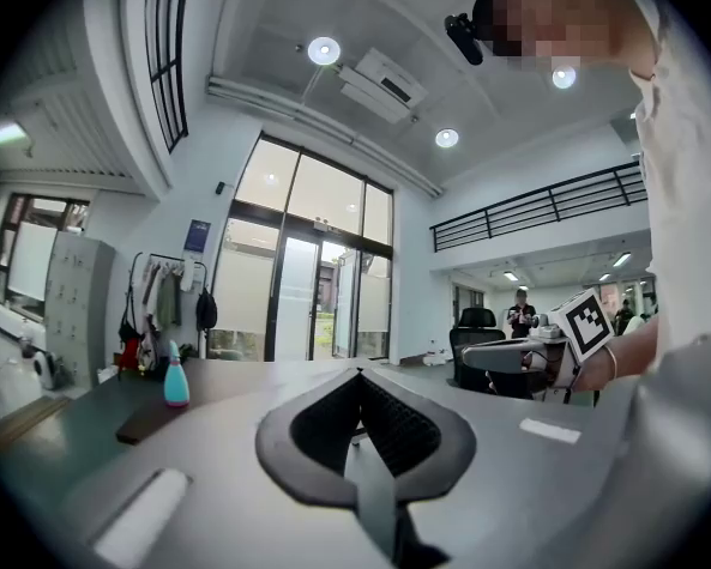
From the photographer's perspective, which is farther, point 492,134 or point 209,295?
point 492,134

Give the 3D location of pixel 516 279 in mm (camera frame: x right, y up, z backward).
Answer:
(4493, 123, -4079)

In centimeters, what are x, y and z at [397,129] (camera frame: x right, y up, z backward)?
(97.9, 371.5, -350.1)

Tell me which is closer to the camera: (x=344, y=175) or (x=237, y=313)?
(x=237, y=313)

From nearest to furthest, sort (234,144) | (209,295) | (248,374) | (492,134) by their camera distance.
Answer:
(248,374) < (209,295) < (234,144) < (492,134)

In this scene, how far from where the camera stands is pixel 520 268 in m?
3.914

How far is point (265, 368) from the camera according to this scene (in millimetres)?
881

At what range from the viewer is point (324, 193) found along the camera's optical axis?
133.29 inches

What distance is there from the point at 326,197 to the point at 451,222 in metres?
3.100

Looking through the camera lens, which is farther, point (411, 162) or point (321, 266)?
point (411, 162)

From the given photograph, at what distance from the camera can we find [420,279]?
4192 mm

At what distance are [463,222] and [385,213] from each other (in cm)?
193.9

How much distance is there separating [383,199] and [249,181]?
119.14 inches

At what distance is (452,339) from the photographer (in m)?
1.397

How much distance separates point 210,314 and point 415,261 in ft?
13.161

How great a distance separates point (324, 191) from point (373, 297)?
2404 mm

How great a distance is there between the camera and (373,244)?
150.68 inches

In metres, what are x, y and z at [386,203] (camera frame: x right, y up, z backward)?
(0.781, 2.072, -4.333)

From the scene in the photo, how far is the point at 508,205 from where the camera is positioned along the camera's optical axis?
2.963 m

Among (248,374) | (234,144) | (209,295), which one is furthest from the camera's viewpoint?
(234,144)

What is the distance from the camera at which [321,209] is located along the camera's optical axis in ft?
10.902

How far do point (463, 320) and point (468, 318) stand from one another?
0.155 ft

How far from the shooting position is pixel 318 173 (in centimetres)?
334.5
